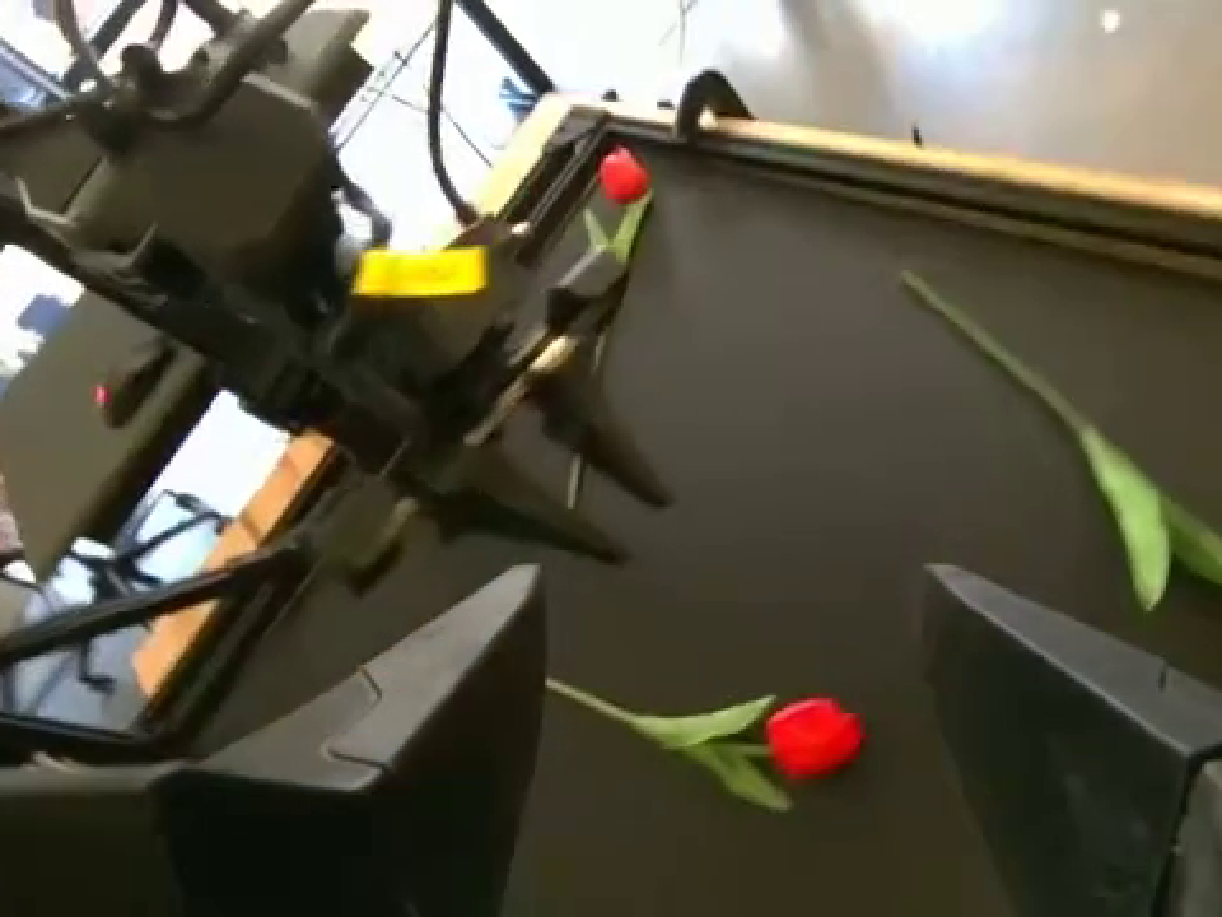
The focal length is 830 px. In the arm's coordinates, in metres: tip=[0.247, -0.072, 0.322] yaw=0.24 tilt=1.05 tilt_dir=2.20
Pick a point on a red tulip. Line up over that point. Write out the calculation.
Red tulip: at (813, 729)
Spot straight below the gripper: (1136, 867)
Gap right in the image ≈ -0.128 m
Gap up in the image ≈ 0.069 m
Image right, in the arm's axes = (cos(yaw), sin(yaw)) = (cos(0.24), sin(0.24)) = (0.971, 0.238)
Image up, in the arm's axes = (-sin(yaw), cos(yaw)) = (-0.238, 0.971)
Move = gap right · image right + gap up · image up = -0.128 · (0.971, 0.238) + 0.069 · (-0.238, 0.971) = (-0.141, 0.037) m
Goal = tip + move = (0.247, -0.072) + (-0.141, 0.037) = (0.106, -0.035) m
Length of the move = √((-0.141)² + 0.037²) = 0.146 m
Lined up before the move (within 0.02 m)? 0.146 ≥ 0.02, so no
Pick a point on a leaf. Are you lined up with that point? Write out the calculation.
Leaf: at (1134, 497)
Spot straight below the gripper: (1136, 867)
Gap right in the image ≈ 0.044 m
Gap up in the image ≈ 0.150 m
Image right, in the arm's axes = (cos(yaw), sin(yaw)) = (cos(0.24), sin(0.24)) = (0.971, 0.238)
Image up, in the arm's axes = (-sin(yaw), cos(yaw)) = (-0.238, 0.971)
Move = gap right · image right + gap up · image up = 0.044 · (0.971, 0.238) + 0.150 · (-0.238, 0.971) = (0.007, 0.156) m
Goal = tip + move = (0.247, -0.072) + (0.007, 0.156) = (0.254, 0.084) m
Length of the move = √(0.007² + 0.156²) = 0.156 m
Lined up (within 0.02 m)? 0.156 ≥ 0.02, so no
